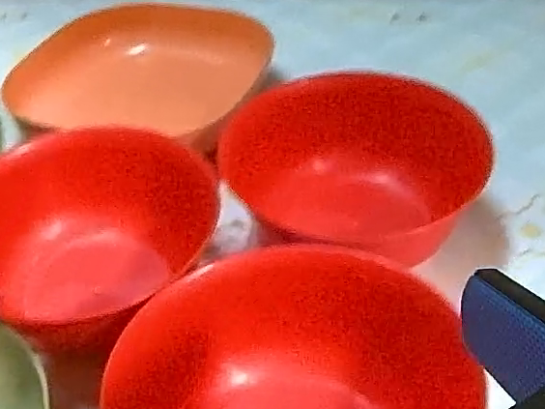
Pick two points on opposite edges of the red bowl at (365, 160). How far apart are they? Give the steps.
Real size ≈ 11.3 cm
Opposite edges: (221, 138), (484, 186)
Apparent size = √((484 − 221)² + (186 − 138)²) = 267 px
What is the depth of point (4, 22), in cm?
55.1
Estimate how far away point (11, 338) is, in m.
0.24
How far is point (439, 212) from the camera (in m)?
0.30
